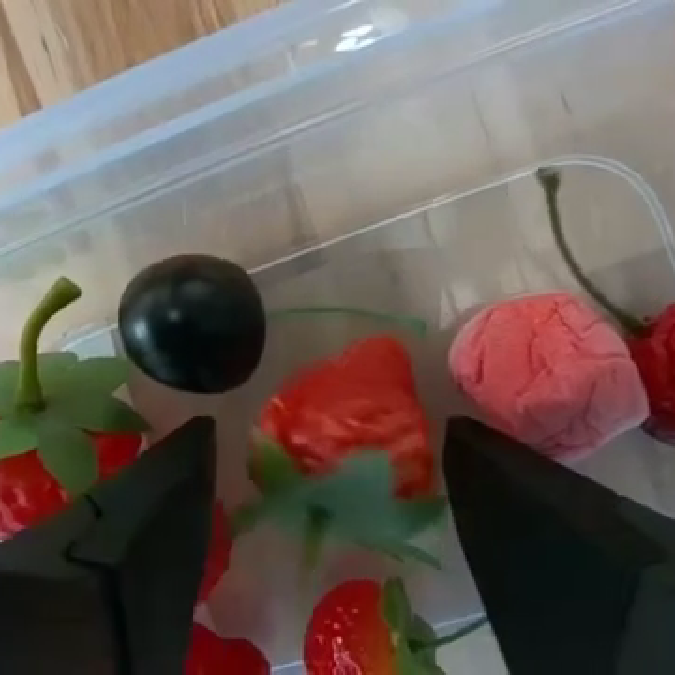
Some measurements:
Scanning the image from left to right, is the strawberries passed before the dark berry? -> no
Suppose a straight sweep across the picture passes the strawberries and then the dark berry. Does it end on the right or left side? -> left
